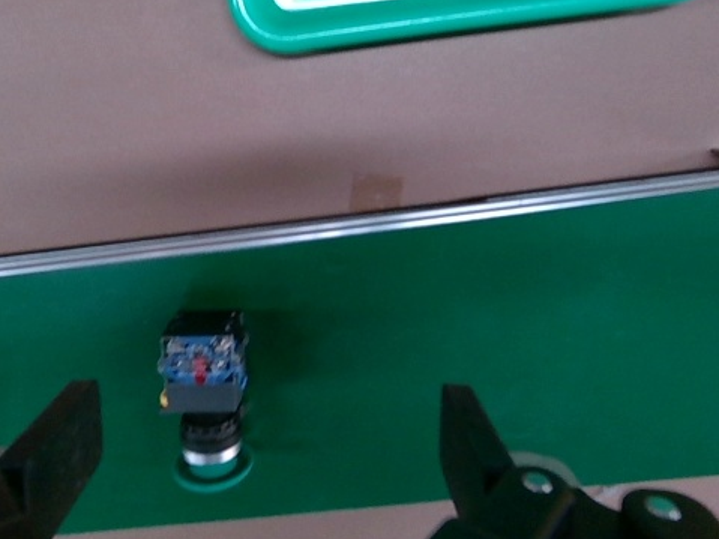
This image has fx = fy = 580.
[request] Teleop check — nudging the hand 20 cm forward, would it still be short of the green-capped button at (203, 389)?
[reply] no
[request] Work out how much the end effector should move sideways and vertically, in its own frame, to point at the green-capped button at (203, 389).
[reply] left: 3.7 cm, then down: 3.9 cm
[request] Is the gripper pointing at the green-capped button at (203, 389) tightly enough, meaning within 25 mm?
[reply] no
